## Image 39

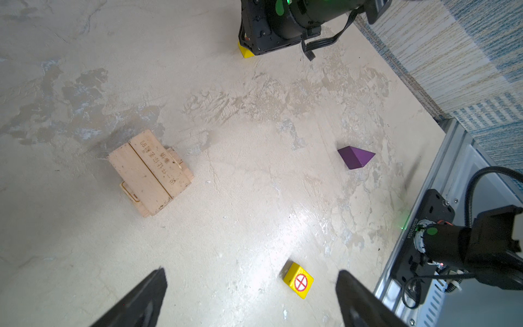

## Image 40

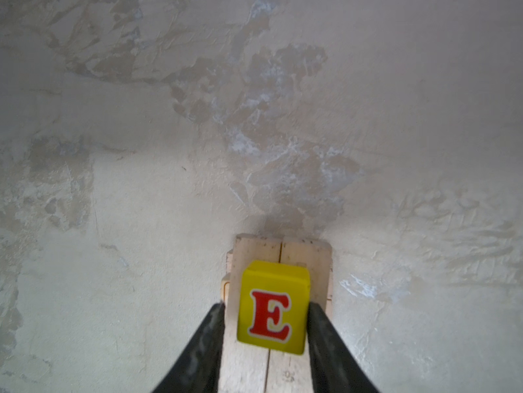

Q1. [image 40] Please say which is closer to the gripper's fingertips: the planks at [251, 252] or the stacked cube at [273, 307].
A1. The stacked cube

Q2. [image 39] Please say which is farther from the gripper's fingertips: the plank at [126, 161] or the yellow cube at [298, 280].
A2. The yellow cube

